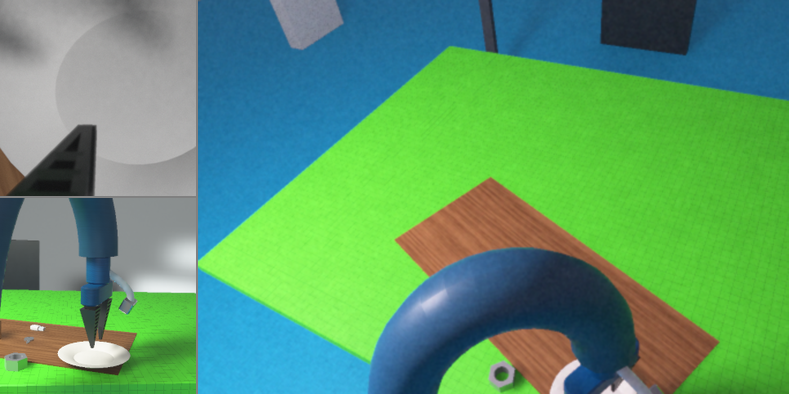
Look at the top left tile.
| the plate near (129, 87) forward distance from tips along the approach axis (cm) | 3 |
